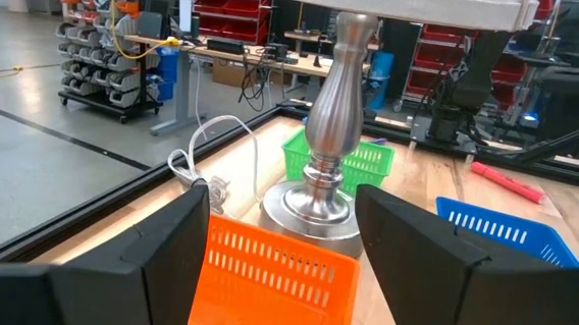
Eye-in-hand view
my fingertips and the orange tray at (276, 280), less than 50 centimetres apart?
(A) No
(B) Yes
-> B
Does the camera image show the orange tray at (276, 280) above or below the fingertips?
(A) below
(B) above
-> A
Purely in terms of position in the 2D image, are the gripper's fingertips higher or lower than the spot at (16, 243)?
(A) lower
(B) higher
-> B
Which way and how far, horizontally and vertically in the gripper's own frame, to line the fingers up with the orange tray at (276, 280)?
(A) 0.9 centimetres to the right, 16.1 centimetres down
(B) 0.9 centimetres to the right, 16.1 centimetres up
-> A
